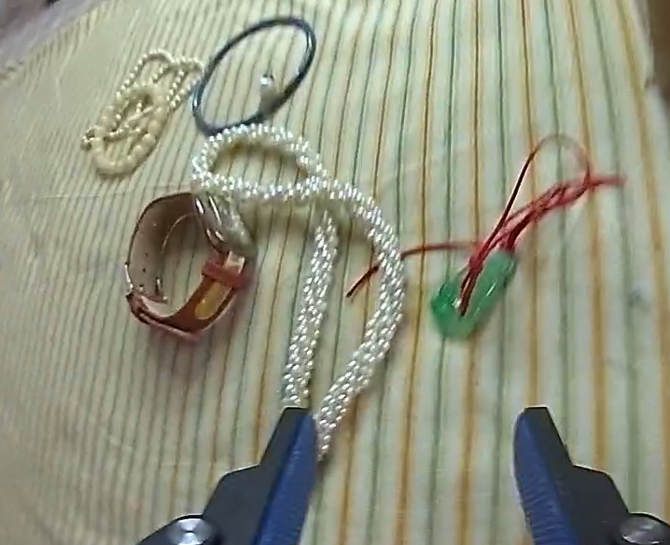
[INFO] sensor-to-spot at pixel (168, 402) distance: 0.219 m.
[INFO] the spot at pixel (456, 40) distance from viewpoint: 0.206 m.
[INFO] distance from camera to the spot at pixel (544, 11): 0.191 m.
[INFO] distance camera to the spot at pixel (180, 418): 0.213 m.
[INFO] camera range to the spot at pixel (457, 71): 0.201 m.
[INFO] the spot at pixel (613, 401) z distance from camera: 0.138 m.
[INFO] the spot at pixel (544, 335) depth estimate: 0.155 m.
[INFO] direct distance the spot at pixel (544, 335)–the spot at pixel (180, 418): 0.139 m.
